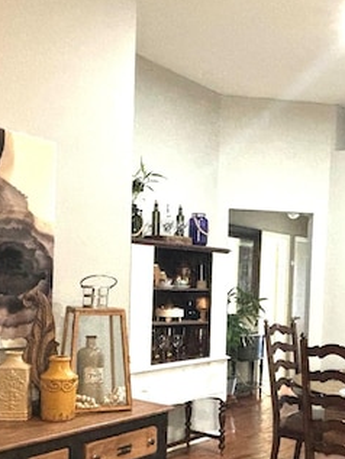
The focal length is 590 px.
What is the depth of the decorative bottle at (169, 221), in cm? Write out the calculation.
Edge pixels: (169, 203), (169, 236)
True span ≈ 23.9 cm
Span in the image = 236 − 203 = 33 px
Depth = focal length × true span / span in the image = 590 × 23.9 / 33 = 427.3 cm
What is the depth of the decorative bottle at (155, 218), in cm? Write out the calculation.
Edge pixels: (155, 199), (155, 237)
True span ≈ 26.0 cm
Span in the image = 237 − 199 = 38 px
Depth = focal length × true span / span in the image = 590 × 26.0 / 38 = 403.7 cm
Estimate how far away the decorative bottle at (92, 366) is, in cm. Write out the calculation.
Edge pixels: (91, 335), (90, 404)
True span ≈ 29.6 cm
Span in the image = √((91 − 90)² + (404 − 335)²) = 69 px
Depth = focal length × true span / span in the image = 590 × 29.6 / 69 = 253.1 cm
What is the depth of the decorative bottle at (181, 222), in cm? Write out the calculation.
Edge pixels: (181, 205), (180, 236)
True span ≈ 23.7 cm
Span in the image = √((181 − 180)² + (236 − 205)²) = 31 px
Depth = focal length × true span / span in the image = 590 × 23.7 / 31 = 451.1 cm
